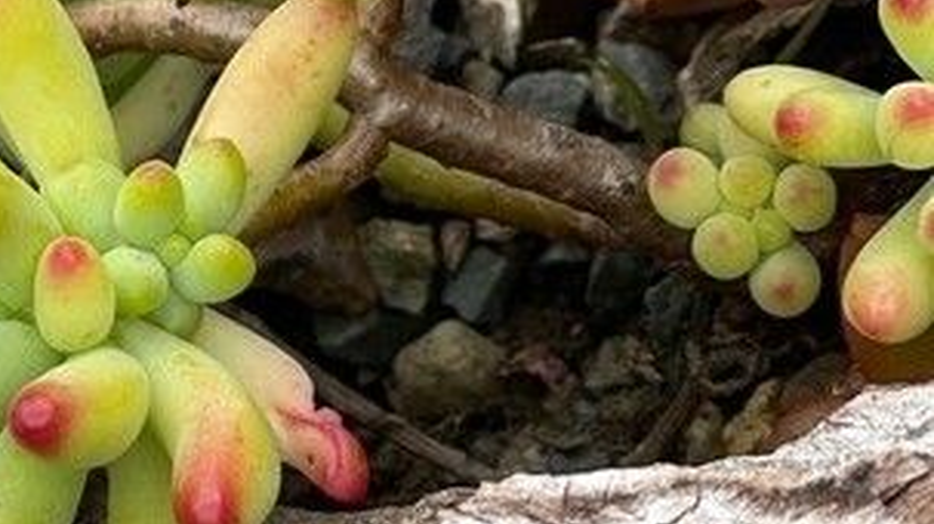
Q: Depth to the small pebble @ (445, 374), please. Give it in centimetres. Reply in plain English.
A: From the lens, the small pebble @ (445, 374) is about 36.1 centimeters away.
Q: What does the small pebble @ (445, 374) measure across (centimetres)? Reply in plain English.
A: The breadth of the small pebble @ (445, 374) is about 0.8 centimeters.
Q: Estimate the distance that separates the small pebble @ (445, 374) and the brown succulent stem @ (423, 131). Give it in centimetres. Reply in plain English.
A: The 3D distance between the small pebble @ (445, 374) and the brown succulent stem @ (423, 131) comes to 3.6 centimeters.
